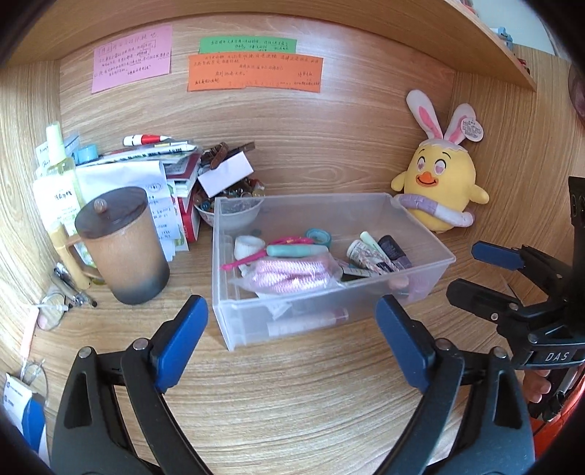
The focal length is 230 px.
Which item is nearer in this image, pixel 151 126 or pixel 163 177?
pixel 163 177

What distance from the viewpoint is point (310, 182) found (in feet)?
1.334

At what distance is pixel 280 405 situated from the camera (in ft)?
0.497

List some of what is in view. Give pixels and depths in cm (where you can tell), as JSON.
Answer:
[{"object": "spray bottle", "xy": [60, 164]}, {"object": "yellow chick plush", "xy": [439, 189], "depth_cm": 32.0}, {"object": "clear plastic bin", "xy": [431, 241]}, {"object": "pink pouch", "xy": [292, 274], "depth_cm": 16.8}, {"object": "brown lidded mug", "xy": [124, 248], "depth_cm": 17.0}]

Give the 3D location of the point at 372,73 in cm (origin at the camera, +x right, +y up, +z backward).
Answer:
(14.1, 28.8, -30.1)

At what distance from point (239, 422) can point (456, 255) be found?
1.372ft

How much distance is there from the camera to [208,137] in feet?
1.032

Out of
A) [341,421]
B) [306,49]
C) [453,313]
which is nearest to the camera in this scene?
[341,421]

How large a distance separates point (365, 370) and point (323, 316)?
71 mm

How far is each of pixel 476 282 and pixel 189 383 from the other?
42.4 cm

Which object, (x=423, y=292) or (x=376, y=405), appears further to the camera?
(x=423, y=292)

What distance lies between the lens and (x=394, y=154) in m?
0.411

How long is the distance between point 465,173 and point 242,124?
38.6cm

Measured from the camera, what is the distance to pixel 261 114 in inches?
12.42

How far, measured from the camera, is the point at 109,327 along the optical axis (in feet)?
0.585

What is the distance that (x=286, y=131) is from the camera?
0.342m

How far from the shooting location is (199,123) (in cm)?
29.7

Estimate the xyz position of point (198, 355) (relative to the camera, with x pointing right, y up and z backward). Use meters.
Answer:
(-0.090, -0.114, -0.181)
